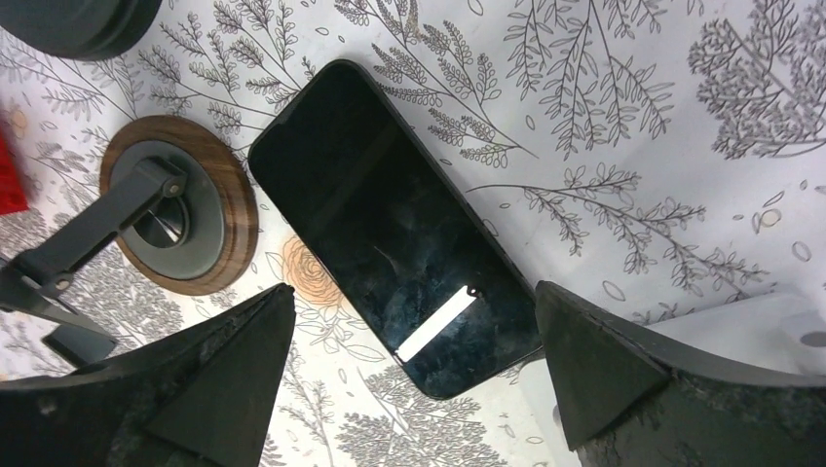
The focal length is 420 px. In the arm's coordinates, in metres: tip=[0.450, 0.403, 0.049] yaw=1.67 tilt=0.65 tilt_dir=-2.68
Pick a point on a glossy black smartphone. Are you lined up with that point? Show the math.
Glossy black smartphone: at (359, 190)
Spot straight below the gripper: (436, 261)
Gap right in the image ≈ -0.033 m
Gap up in the image ≈ 0.029 m
Image right, in the arm's axes = (cos(yaw), sin(yaw)) = (cos(1.67), sin(1.67)) = (-0.099, 0.995)
Image up, in the arm's axes = (-sin(yaw), cos(yaw)) = (-0.995, -0.099)
Move = gap right × image right + gap up × image up = -0.033 × (-0.099, 0.995) + 0.029 × (-0.995, -0.099) = (-0.026, -0.036) m
Goal = tip + move = (0.450, 0.403) + (-0.026, -0.036) = (0.424, 0.367) m
Distance to move = √((-0.026)² + (-0.036)²) = 0.044 m
Lined up (within 0.02 m)? 0.044 ≥ 0.02, so no
